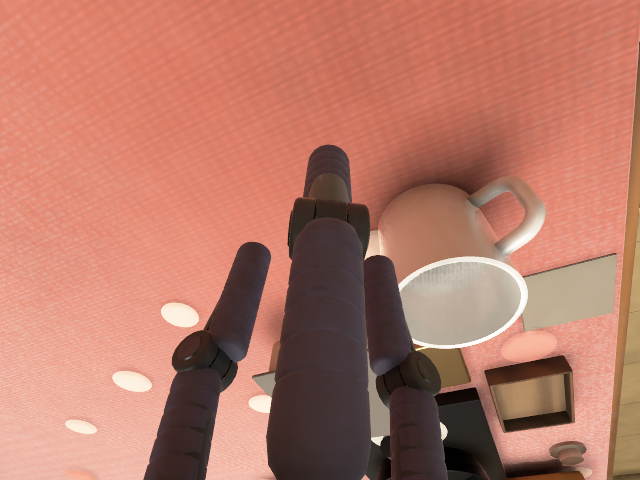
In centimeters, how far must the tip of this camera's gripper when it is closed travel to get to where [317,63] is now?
16.2

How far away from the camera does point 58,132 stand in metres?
0.275

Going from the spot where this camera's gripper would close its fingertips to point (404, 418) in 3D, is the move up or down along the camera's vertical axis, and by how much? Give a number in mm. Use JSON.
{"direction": "down", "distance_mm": 45}

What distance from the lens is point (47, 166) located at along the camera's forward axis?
0.964 feet

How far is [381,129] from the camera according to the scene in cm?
26.4

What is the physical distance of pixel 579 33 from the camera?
22.3 centimetres

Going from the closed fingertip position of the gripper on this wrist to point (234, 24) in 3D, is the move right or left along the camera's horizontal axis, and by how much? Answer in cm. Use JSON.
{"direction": "left", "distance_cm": 5.3}

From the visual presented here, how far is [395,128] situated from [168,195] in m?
0.194

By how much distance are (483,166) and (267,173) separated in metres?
0.169

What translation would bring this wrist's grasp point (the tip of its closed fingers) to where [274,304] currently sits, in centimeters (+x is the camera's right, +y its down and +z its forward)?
(-4.8, 6.5, 25.5)

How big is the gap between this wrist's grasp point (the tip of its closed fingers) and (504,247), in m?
0.148

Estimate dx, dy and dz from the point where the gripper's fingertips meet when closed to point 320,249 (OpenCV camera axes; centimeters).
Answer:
(0.1, -0.2, -6.7)

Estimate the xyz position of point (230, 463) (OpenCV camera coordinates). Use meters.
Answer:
(-0.162, 0.405, 0.654)

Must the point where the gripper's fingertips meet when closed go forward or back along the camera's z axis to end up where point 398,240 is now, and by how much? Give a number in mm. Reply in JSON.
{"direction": "forward", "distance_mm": 125}

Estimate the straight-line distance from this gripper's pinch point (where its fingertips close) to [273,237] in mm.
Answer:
204

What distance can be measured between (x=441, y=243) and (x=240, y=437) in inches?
20.61

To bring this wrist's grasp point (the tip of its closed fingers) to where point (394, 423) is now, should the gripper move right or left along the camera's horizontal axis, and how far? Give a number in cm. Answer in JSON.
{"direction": "right", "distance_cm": 2.1}

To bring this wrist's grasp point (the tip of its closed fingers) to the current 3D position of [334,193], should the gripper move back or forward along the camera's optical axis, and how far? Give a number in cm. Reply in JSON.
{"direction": "back", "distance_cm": 4.5}

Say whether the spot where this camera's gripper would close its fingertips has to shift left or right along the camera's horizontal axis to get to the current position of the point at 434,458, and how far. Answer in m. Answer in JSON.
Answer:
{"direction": "right", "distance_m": 0.029}

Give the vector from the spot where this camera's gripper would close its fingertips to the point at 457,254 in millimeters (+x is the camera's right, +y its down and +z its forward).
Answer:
(83, 5, 84)
